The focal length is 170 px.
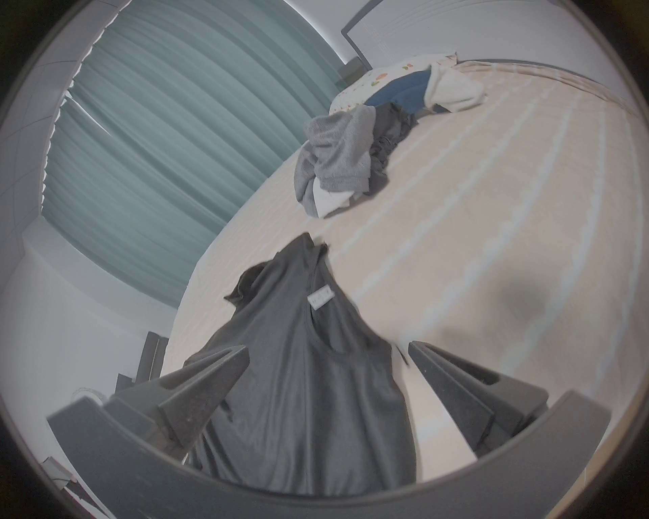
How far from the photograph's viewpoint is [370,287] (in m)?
0.196

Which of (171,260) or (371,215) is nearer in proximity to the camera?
(371,215)

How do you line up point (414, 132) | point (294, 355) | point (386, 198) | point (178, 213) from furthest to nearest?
1. point (178, 213)
2. point (414, 132)
3. point (386, 198)
4. point (294, 355)

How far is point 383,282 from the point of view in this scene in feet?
0.619

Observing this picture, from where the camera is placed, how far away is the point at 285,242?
0.385 metres

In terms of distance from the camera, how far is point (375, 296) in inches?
7.33

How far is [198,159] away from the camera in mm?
1103

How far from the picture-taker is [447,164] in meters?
0.208

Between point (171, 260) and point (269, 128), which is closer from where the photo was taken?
point (269, 128)

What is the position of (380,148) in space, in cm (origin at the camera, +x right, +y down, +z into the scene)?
(11.1, -22.0, 30.1)

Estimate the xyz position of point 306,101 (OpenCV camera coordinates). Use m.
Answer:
(-0.137, -1.228, 1.062)

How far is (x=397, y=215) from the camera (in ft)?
0.737

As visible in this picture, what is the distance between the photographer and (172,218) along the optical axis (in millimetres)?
1306

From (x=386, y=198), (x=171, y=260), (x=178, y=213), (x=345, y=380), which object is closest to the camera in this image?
(x=345, y=380)

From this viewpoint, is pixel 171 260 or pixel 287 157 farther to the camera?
pixel 171 260

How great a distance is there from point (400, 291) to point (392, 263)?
3.6 cm

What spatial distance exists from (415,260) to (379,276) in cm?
4.6

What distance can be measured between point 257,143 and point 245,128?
15.3 cm

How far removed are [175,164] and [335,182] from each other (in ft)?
5.285

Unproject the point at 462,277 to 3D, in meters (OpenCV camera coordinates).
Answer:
(0.129, 0.017, 0.136)

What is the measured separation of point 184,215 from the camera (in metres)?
1.331

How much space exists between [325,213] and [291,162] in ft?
2.466

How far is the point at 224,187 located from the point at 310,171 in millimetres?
1338
